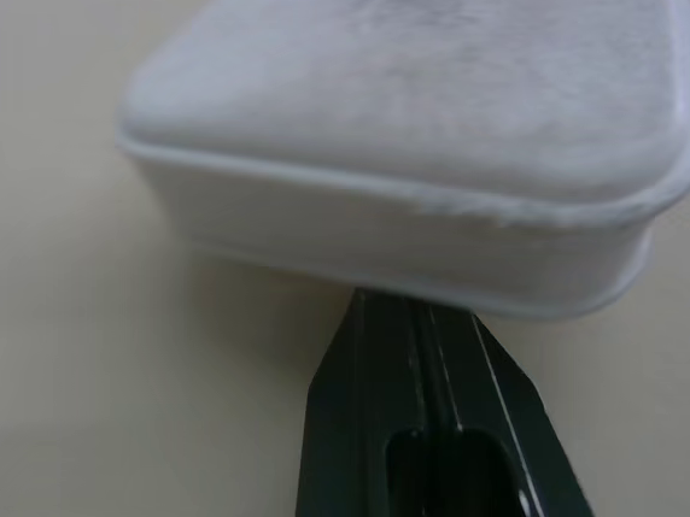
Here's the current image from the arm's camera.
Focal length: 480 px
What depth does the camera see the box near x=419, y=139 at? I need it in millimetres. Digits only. 57
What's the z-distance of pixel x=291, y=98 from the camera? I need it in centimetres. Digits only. 6.5
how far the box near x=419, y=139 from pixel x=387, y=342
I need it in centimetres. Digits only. 2.7
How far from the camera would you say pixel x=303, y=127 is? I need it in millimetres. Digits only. 61
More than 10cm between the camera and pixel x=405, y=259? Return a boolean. False
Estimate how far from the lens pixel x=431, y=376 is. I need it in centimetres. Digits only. 6.2
